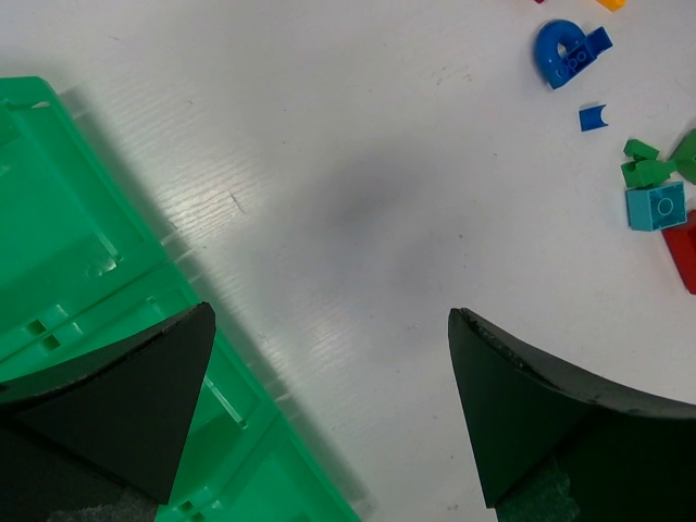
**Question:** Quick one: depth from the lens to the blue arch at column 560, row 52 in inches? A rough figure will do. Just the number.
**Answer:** 12

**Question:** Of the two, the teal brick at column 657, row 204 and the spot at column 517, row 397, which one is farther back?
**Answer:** teal brick at column 657, row 204

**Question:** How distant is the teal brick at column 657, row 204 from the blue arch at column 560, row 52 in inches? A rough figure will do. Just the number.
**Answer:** 5

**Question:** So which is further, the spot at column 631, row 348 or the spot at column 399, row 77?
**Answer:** spot at column 631, row 348

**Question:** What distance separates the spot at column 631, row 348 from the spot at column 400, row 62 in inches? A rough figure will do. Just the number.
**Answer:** 12

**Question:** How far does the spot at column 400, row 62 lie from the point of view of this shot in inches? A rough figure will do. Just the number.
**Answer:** 11

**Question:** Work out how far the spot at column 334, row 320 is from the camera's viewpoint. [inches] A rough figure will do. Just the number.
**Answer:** 12

